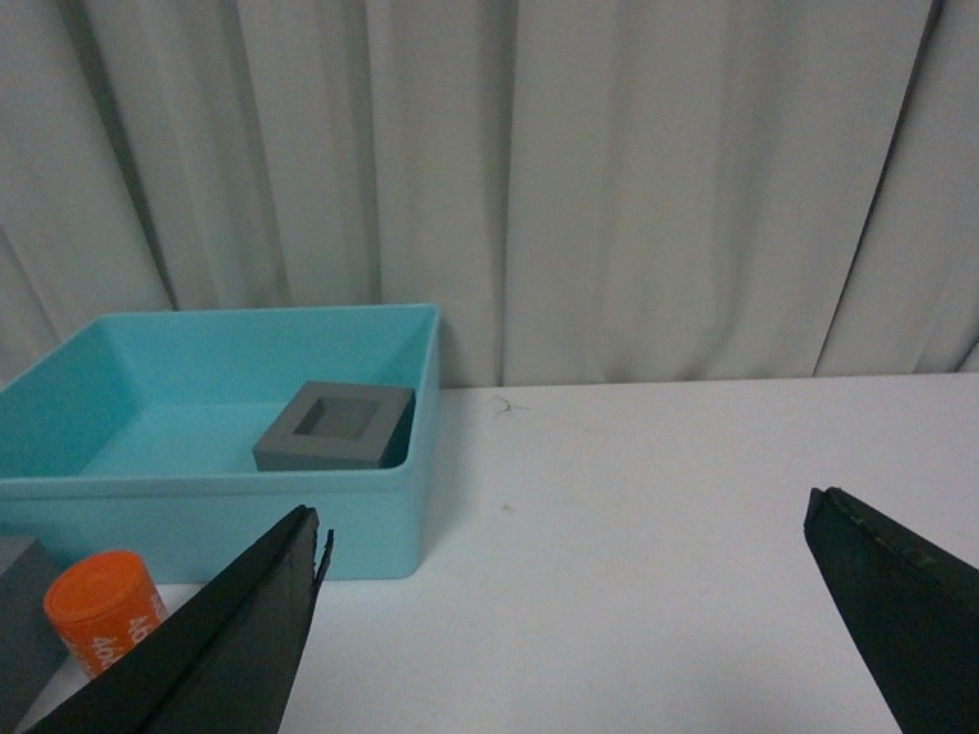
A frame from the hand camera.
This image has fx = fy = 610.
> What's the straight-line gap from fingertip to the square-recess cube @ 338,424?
The square-recess cube @ 338,424 sits 38 centimeters from the gripper's fingertips.
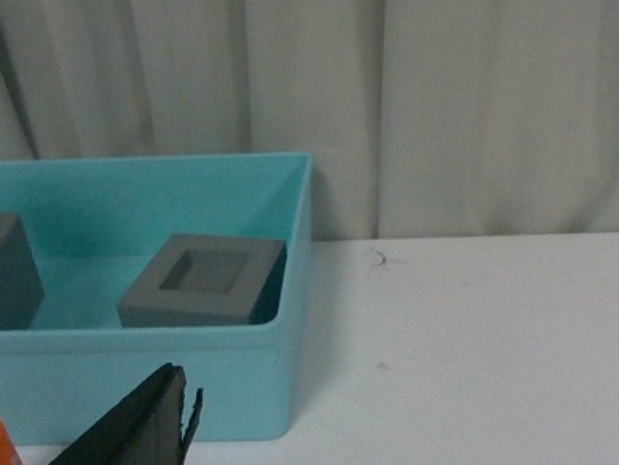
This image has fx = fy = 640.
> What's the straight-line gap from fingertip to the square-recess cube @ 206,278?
The square-recess cube @ 206,278 sits 37 centimeters from the gripper's fingertips.
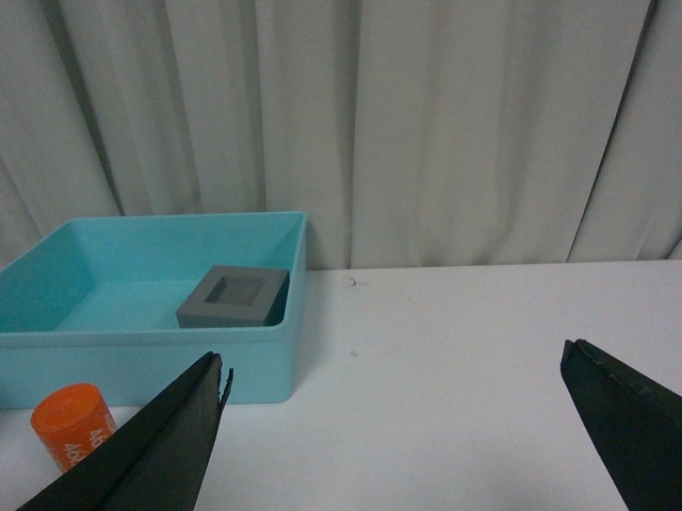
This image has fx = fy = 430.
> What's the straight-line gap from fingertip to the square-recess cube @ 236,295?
The square-recess cube @ 236,295 sits 37 centimeters from the gripper's fingertips.
